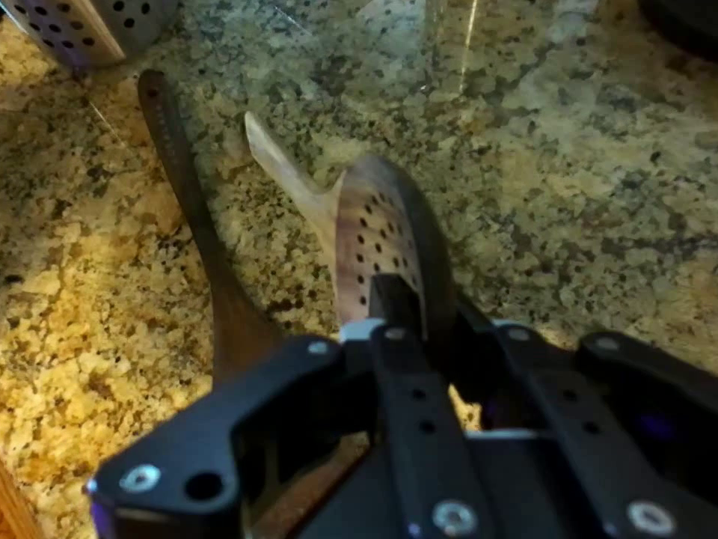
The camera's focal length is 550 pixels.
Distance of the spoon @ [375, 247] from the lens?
18.2cm.

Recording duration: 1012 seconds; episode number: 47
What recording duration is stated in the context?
1012 seconds

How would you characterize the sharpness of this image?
Somewhat soft and blurry

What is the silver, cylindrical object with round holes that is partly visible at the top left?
A perforated metal container

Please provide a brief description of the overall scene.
A black mechanical gripper extends over a speckled stone countertop and is positioned at a utensil with a perforated head. A dark brown wooden utensil lies to the left, and part of a perforated metal container is visible in the upper left corner.

